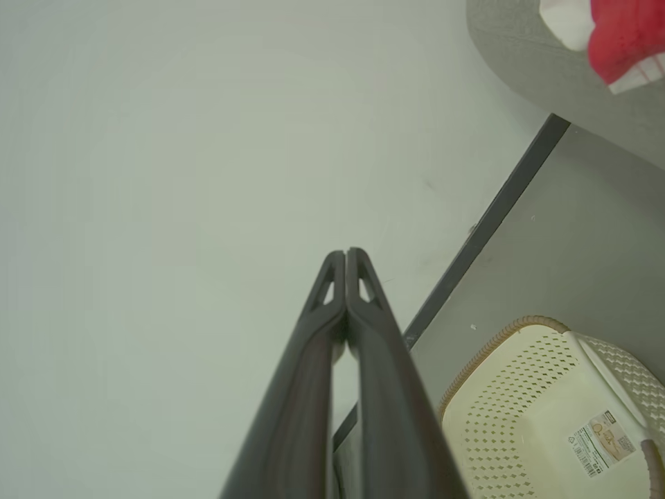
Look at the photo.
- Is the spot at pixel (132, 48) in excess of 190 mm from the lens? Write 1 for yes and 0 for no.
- 1
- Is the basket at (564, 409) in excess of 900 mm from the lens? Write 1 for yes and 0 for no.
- 0
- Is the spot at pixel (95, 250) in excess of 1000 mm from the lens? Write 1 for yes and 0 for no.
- 0
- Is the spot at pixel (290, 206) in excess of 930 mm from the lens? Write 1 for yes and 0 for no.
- 0
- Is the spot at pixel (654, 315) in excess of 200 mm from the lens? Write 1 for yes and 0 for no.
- 1
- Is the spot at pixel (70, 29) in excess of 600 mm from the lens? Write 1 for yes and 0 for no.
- 0
